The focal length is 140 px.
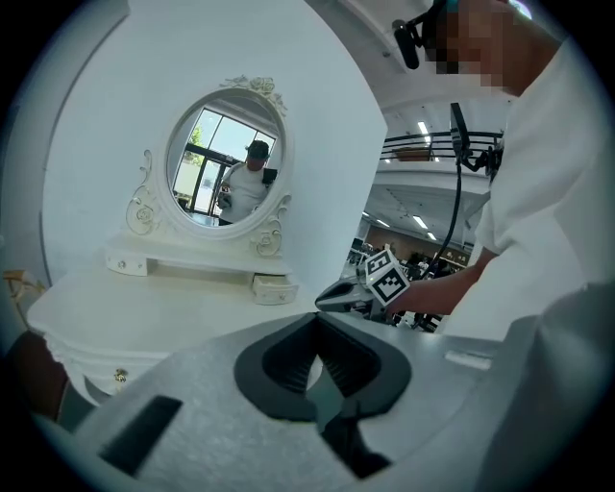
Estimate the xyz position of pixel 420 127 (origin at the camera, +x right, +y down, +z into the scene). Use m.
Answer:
(2.689, -2.870, 2.433)

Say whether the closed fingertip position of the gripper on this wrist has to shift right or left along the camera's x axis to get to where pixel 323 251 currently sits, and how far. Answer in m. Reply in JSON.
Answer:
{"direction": "right", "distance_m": 0.078}

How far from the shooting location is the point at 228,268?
19.39 inches

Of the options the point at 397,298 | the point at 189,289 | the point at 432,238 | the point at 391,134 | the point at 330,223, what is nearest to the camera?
the point at 397,298

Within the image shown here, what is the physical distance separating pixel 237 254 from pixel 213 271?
13.6 cm

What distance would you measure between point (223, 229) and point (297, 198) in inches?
14.97

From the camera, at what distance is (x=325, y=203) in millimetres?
828

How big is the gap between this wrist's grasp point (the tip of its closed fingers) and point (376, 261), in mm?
216

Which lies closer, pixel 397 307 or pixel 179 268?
pixel 397 307

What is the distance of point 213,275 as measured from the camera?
0.549 m

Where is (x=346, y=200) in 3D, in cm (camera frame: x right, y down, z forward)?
(24.0, -29.4, 92.3)

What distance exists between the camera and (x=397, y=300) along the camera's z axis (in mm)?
258

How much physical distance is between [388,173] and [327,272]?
3064 mm

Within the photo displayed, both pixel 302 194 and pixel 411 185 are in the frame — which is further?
pixel 411 185

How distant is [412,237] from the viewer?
5.021 m

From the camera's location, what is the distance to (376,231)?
17.196 ft

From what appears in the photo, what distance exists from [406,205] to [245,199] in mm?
4861

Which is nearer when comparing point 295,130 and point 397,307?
point 397,307

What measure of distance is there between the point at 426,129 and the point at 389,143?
1005mm

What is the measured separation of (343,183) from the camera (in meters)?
0.860

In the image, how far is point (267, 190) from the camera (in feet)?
2.030

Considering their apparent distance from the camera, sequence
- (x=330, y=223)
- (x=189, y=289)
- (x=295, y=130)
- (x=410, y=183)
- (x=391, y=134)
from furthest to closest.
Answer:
(x=391, y=134) → (x=410, y=183) → (x=330, y=223) → (x=295, y=130) → (x=189, y=289)

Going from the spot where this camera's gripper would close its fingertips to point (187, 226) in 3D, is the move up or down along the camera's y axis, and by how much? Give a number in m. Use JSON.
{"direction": "up", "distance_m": 0.125}

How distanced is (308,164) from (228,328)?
76.5cm

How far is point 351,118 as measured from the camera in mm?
725

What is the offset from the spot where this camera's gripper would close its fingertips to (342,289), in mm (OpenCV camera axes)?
(70, 54, 223)

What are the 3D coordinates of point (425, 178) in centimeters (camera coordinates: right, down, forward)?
(221.6, -128.3, 221.9)
